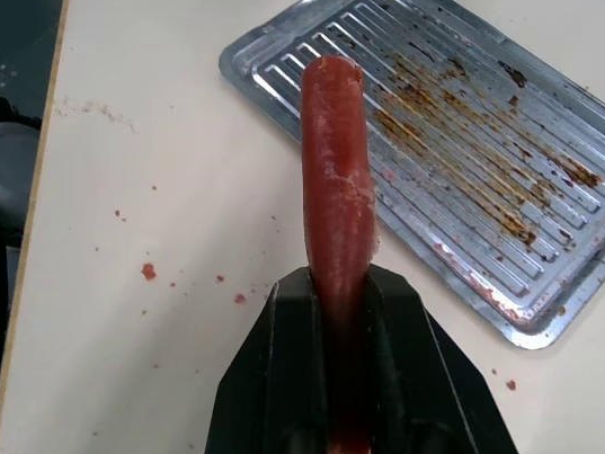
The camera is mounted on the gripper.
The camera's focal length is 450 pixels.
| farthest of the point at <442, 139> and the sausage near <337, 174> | point at <442, 139> |
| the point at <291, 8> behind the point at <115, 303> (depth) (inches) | 2.2 |
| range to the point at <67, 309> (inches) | 8.4 |
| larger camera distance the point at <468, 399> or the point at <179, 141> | point at <179, 141> |
